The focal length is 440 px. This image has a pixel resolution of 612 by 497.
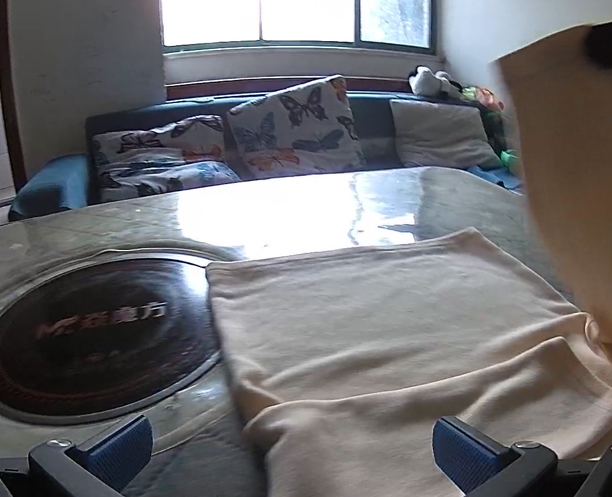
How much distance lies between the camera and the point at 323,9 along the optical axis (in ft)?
9.26

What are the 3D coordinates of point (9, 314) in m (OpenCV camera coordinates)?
(-0.277, 0.052, 0.338)

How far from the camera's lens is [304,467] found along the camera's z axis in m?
0.17

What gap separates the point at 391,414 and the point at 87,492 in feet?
0.57

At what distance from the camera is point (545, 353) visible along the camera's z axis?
0.805 feet

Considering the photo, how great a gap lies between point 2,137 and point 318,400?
4.54m

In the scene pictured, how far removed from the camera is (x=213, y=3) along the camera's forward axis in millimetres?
2580

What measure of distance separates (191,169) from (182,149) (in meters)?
0.17

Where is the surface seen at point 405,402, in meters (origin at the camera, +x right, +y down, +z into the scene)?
(0.054, 0.081, 0.220)

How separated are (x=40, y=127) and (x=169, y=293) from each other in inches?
79.44

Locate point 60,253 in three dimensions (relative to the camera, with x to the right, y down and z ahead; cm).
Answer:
(-28.7, -0.2, 45.8)

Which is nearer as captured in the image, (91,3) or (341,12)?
(91,3)

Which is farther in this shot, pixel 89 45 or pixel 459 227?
pixel 89 45

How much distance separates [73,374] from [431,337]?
25.4cm

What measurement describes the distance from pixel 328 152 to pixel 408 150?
473mm

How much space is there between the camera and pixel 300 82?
8.626 ft

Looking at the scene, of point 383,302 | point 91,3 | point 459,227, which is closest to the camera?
point 383,302

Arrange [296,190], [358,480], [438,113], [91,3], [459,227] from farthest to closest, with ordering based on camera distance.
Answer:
1. [438,113]
2. [91,3]
3. [296,190]
4. [459,227]
5. [358,480]

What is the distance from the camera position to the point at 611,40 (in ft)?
0.45

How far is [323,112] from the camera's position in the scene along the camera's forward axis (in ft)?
6.88

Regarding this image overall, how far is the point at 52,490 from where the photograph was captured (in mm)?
69

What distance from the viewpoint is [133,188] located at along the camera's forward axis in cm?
166.5

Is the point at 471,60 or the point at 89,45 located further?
the point at 471,60
